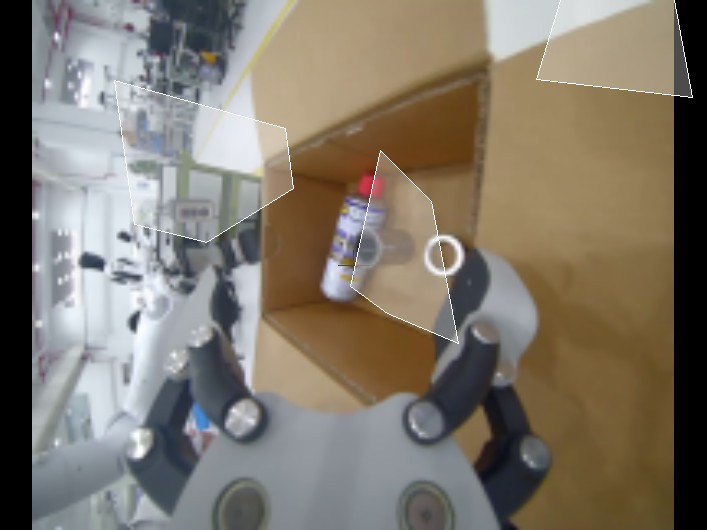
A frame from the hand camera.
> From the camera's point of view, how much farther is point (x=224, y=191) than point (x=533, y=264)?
155.9cm, approximately.
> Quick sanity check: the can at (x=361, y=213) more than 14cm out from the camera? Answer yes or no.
Yes.
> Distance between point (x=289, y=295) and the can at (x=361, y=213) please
Somewhere around 18.2cm.
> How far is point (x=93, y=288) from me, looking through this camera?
Close to 486.4cm.
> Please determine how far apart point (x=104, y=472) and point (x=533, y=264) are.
66.4cm or so.
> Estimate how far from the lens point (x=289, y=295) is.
40.0cm, roughly.
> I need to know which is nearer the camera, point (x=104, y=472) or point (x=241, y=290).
Point (x=104, y=472), it seems.
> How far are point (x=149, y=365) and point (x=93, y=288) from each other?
Just about 671.6cm.
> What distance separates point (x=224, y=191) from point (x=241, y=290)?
It's about 148.6cm.
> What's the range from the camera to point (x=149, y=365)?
Approximately 41.8cm.
